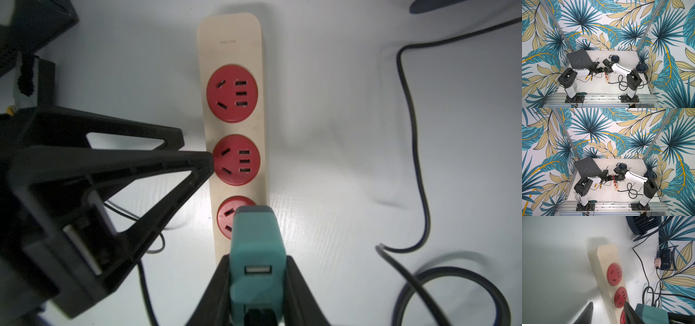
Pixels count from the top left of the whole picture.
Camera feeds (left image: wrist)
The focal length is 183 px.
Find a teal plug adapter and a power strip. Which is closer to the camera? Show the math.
Teal plug adapter: at (254, 235), depth ≈ 8.8 cm
Power strip: at (231, 34), depth ≈ 12.3 cm
Depths: 8.8 < 12.3
Answer: teal plug adapter
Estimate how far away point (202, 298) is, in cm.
6.2
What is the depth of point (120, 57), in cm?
16.2
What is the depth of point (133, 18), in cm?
15.5
